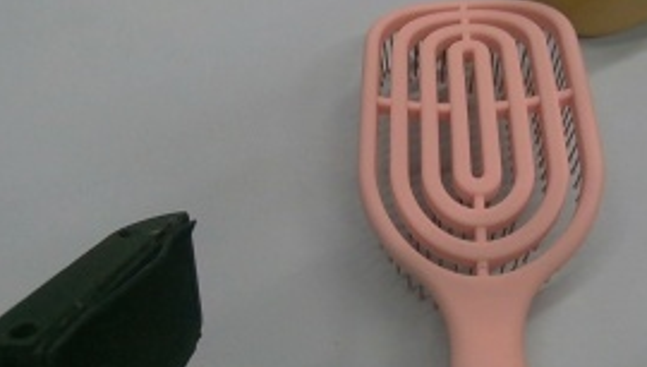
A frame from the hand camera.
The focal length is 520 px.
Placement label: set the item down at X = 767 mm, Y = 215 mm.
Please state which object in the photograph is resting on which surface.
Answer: The pink hairbrush is resting on a plain, pale grey surface.
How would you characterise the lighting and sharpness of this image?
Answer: The lighting is soft and rather dim, and the image is slightly blurred.
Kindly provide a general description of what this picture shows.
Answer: The picture shows a pink vented hairbrush on a pale surface, with a dark gripper finger at the lower left and part of a yellowish-brown object at the upper right corner.
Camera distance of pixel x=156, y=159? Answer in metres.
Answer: 0.206 metres.
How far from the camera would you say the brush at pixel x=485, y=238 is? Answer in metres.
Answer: 0.146 metres.
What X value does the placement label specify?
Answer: The placement label specifies an X value of 767 mm.
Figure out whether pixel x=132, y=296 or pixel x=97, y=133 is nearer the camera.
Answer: Pixel x=132, y=296.
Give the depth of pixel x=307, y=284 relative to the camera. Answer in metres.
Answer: 0.174 metres.
